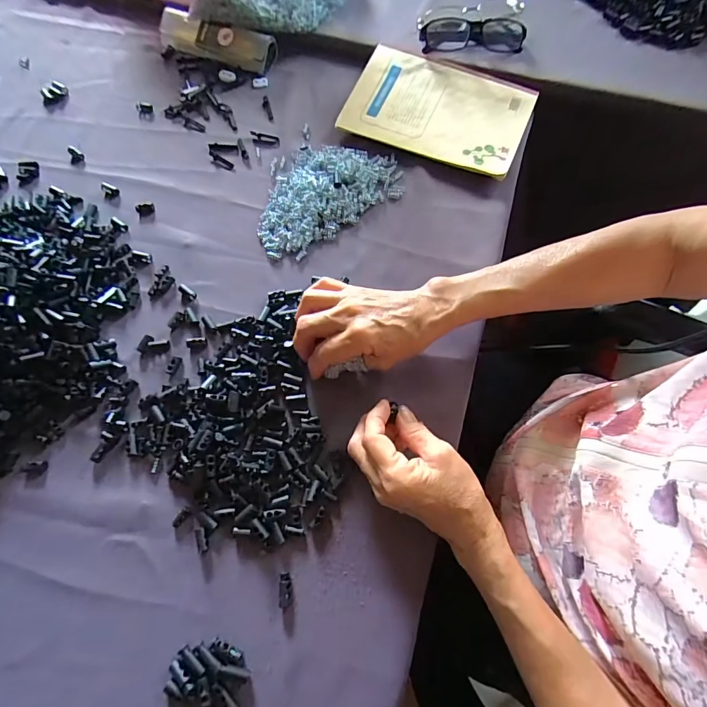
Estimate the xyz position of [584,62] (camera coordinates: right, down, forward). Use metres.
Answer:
(0.295, -0.370, 0.513)

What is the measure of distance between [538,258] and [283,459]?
11.17 inches

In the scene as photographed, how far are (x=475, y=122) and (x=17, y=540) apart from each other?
0.623 m

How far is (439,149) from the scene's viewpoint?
0.477 m

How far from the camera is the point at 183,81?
1.795 ft

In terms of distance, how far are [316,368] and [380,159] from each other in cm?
27.2

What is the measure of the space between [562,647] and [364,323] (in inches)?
10.33

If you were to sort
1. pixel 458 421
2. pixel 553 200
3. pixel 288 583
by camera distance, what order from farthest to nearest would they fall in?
pixel 553 200 > pixel 458 421 > pixel 288 583

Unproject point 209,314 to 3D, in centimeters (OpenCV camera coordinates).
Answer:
(-14.2, -3.9, 42.2)

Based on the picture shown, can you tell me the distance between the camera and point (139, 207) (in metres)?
0.475

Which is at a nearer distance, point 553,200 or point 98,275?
point 98,275

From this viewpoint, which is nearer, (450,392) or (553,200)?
(450,392)

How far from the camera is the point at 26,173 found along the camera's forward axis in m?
0.505

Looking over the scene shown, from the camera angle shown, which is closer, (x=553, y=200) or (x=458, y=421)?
(x=458, y=421)

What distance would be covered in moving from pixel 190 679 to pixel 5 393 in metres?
0.286

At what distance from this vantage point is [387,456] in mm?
302

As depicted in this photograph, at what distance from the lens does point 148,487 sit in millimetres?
368

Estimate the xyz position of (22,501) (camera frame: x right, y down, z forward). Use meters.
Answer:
(-0.284, 0.128, 0.371)

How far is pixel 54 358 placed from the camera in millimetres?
391

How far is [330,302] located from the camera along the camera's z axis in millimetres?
355

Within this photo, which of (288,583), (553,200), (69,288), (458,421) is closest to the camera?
(288,583)

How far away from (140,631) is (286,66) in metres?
0.636

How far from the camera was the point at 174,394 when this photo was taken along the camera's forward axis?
0.389 m
